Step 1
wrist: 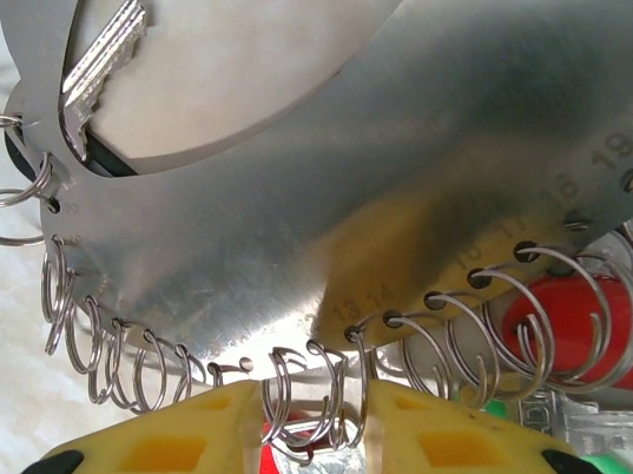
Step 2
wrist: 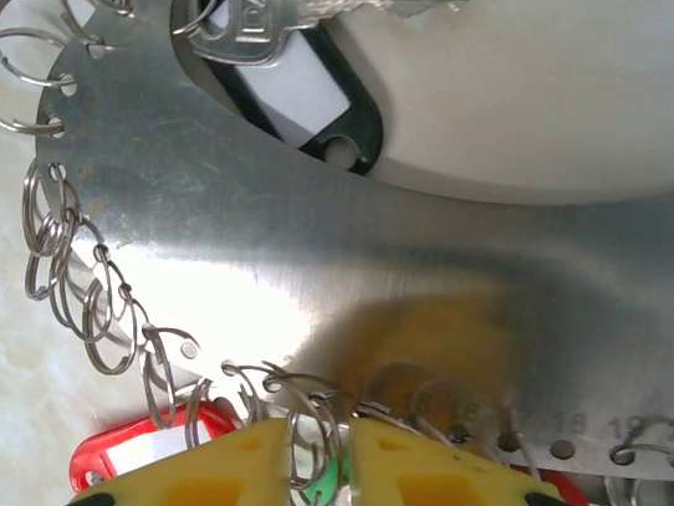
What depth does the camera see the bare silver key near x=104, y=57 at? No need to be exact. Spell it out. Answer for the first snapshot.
One hundred three millimetres
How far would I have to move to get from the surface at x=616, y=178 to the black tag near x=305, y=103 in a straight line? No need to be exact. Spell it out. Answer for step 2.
Fifty-seven millimetres
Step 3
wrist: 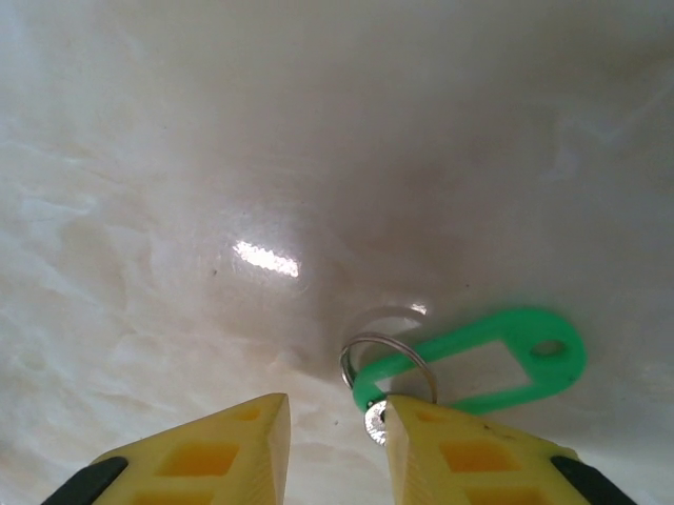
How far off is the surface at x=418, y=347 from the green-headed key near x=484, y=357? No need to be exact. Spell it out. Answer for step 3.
Thirteen millimetres
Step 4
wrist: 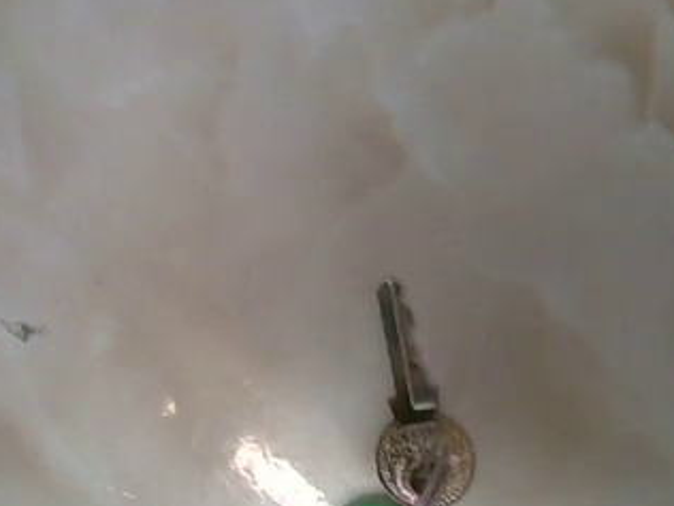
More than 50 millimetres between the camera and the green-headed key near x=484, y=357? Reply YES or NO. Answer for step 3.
YES
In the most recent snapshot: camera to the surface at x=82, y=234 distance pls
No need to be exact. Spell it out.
One hundred forty-four millimetres
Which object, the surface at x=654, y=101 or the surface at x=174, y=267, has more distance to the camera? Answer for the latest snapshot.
The surface at x=174, y=267
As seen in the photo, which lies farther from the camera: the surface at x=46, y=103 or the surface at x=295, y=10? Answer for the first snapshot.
The surface at x=46, y=103
